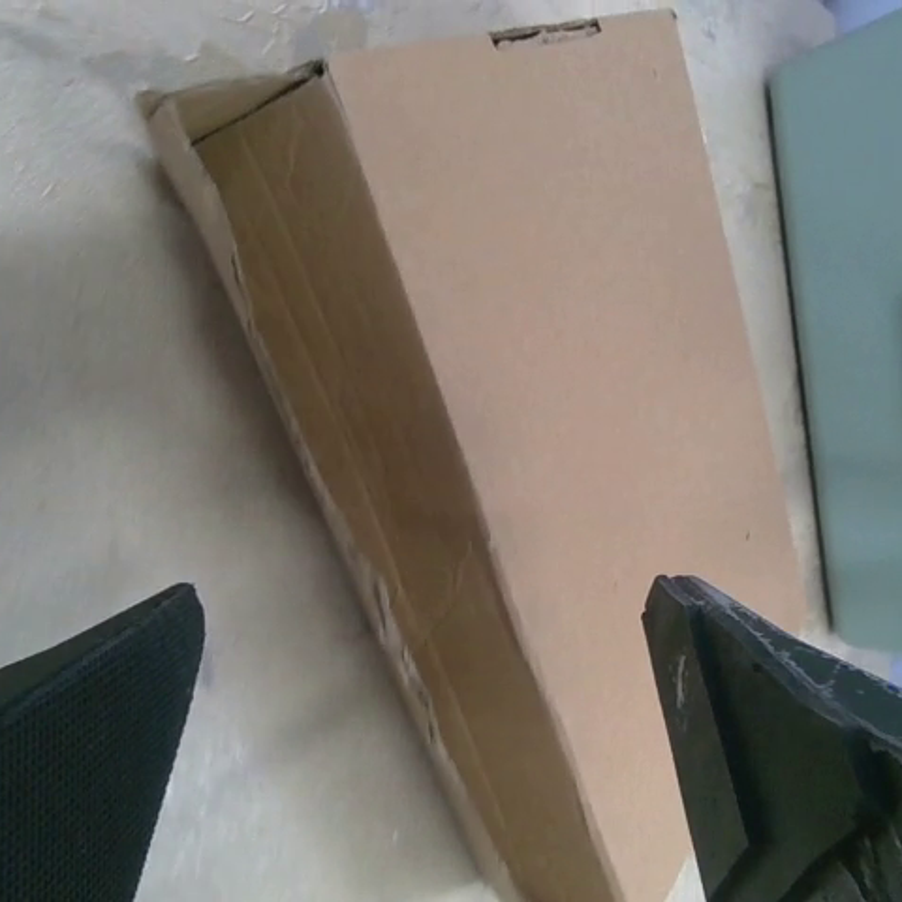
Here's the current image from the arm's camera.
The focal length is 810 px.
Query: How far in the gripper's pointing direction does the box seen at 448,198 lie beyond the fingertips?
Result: 9.2 cm.
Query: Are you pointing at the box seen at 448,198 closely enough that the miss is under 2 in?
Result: Yes.
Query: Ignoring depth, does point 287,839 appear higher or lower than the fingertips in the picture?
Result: Lower.
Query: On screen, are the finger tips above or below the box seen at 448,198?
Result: Below.
